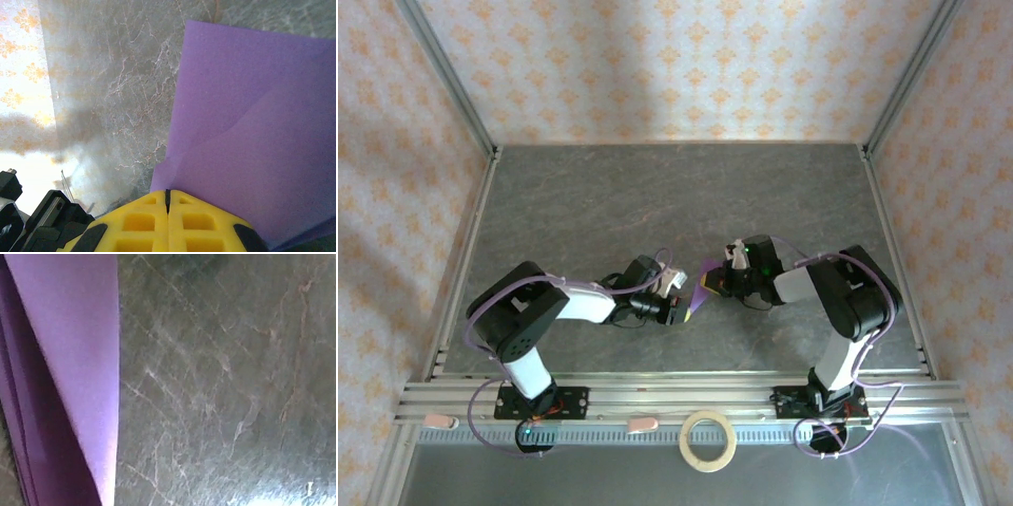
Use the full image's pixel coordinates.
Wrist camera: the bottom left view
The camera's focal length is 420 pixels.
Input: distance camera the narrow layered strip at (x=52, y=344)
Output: The narrow layered strip at (x=52, y=344) sits about 8.7 centimetres away.
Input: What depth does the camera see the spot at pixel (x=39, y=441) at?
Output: It's about 8.4 centimetres away.
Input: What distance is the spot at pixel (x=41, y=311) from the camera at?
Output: The depth is 8.6 centimetres.
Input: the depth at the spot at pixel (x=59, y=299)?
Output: I'd estimate 9.0 centimetres.
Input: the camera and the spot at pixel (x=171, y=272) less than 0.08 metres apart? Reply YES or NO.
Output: NO
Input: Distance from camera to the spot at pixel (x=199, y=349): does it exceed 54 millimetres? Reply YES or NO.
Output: YES
